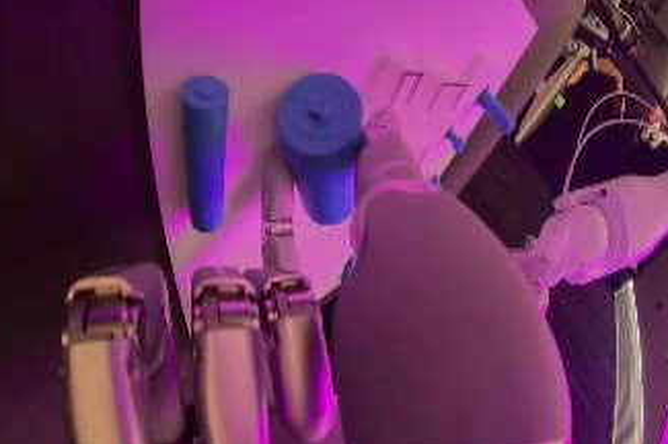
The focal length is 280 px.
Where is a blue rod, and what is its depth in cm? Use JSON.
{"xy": [202, 151], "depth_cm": 7.9}
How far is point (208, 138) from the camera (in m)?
0.077
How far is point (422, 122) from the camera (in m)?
0.169
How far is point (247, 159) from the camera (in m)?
0.116
